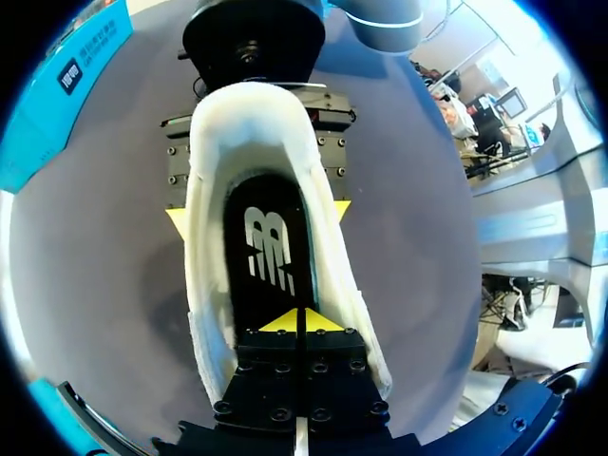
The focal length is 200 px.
What is the distance between the camera and the surface at [437, 209]?
22.1 cm

Which of the surface at [428, 104] and the surface at [185, 177] is at the front, depth-wise?
the surface at [185, 177]

Tell me how far into the scene the surface at [407, 356] sits, measured from the camera.
18.6 cm

Less than 6.6 cm between the lens and the surface at [267, 174]? Yes or no?
no

Check which of the surface at [340, 346] and the surface at [432, 86] is farther from the camera.
the surface at [432, 86]

Please give distance of the surface at [340, 346] from the surface at [437, 209].
23.2 cm

